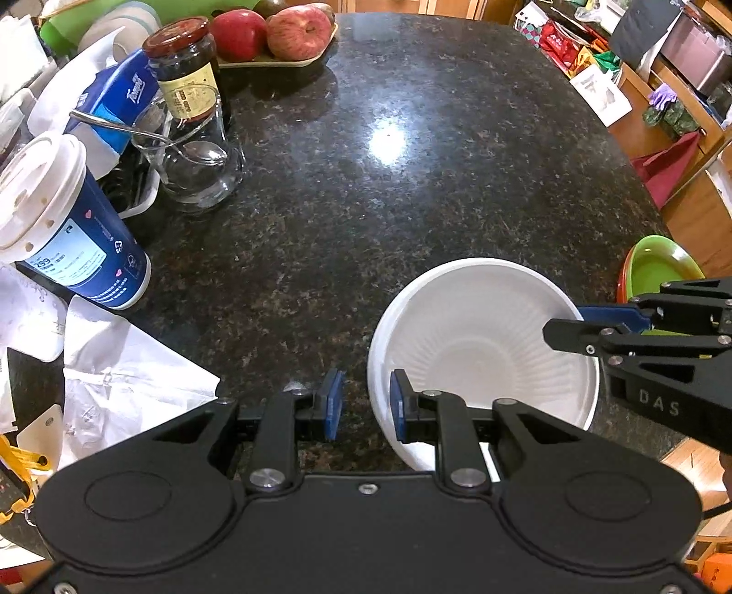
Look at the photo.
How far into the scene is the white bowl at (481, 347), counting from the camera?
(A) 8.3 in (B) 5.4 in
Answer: (A)
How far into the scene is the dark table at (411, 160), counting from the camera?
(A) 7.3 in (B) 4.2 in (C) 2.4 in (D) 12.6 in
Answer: (D)
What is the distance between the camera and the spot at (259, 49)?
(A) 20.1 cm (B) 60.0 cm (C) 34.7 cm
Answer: (C)
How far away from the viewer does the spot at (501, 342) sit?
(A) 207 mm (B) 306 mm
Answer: (A)
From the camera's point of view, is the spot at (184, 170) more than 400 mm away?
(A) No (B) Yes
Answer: (A)
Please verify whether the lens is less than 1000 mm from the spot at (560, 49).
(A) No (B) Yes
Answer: (A)
